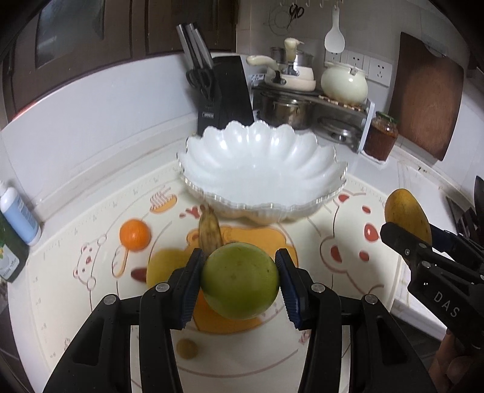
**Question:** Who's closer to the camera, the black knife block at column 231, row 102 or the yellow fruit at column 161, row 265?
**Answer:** The yellow fruit

